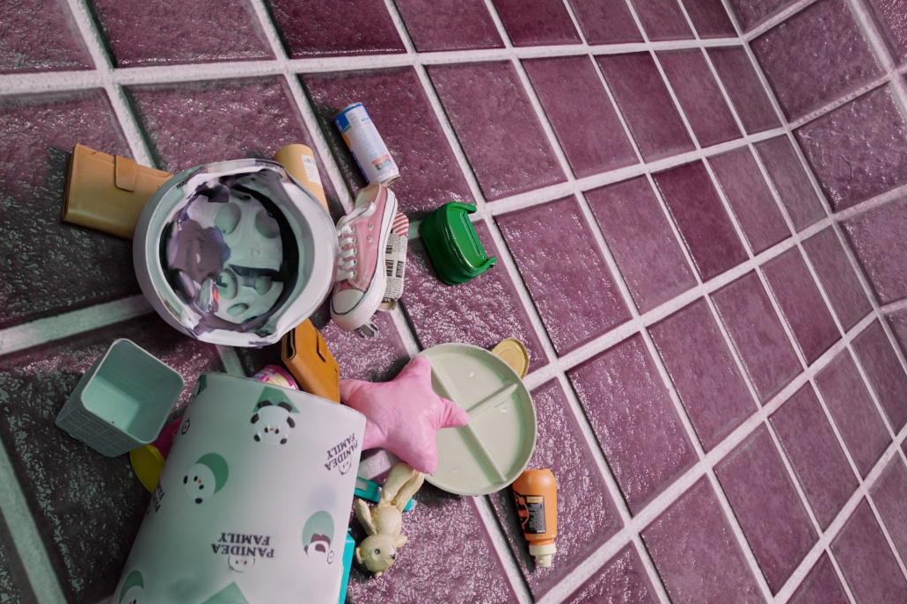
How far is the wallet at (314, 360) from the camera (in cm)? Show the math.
Opposite edges: (292, 329), (338, 402)
True size across the line of sight ≈ 11.4 cm
Apparent size = √((338 − 292)² + (402 − 329)²) = 86 px
Focal length ≈ 810 px
Depth = focal length × true size / apparent size = 810 × 11.4 / 86 = 107.4 cm
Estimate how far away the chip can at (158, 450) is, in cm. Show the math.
Opposite edges: (135, 475), (286, 370)
True size across the line of sight ≈ 22.0 cm
Apparent size = √((286 − 135)² + (475 − 370)²) = 184 px
Depth = focal length × true size / apparent size = 810 × 22.0 / 184 = 96.8 cm
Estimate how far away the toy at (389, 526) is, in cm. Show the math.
Opposite edges: (406, 463), (373, 577)
True size across the line of sight ≈ 15.7 cm
Apparent size = √((406 − 373)² + (577 − 463)²) = 119 px
Depth = focal length × true size / apparent size = 810 × 15.7 / 119 = 106.9 cm
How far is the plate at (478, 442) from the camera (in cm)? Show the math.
Opposite edges: (476, 345), (476, 495)
True size across the line of sight ≈ 22.2 cm
Apparent size = 495 − 345 = 150 px
Depth = focal length × true size / apparent size = 810 × 22.2 / 150 = 119.9 cm
